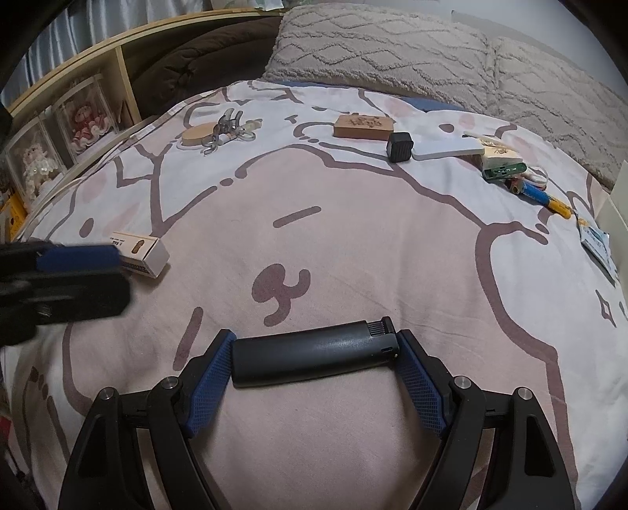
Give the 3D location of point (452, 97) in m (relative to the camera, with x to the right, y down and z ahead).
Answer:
(0.320, -0.404, 0.394)

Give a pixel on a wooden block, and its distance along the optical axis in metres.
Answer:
(363,126), 0.252 metres

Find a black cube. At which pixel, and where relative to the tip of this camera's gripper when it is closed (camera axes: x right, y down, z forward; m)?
(399,146), offset (0.080, -0.157, 0.076)

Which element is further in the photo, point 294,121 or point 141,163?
point 294,121

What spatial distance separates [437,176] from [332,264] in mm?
141

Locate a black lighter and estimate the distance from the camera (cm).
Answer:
[314,353], 9.9 cm

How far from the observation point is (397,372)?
9.2 cm

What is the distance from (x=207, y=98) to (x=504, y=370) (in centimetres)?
55.8

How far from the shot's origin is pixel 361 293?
0.387 ft

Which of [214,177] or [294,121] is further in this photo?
[294,121]

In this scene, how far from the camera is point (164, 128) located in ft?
1.010

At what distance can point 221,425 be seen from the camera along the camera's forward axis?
0.078m

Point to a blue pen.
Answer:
(538, 196)

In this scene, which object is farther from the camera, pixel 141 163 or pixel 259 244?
pixel 141 163

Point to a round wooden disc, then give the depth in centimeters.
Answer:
(196, 135), 26.5 centimeters

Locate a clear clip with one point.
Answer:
(226, 130)

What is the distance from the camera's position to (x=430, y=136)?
26.8 cm

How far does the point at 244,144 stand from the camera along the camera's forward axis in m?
0.257

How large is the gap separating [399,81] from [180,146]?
20.05 inches

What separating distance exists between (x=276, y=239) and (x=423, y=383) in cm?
11.2

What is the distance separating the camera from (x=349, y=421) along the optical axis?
0.080 metres

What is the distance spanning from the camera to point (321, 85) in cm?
44.5

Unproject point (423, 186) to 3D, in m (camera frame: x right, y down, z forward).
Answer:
(0.089, -0.069, 0.179)
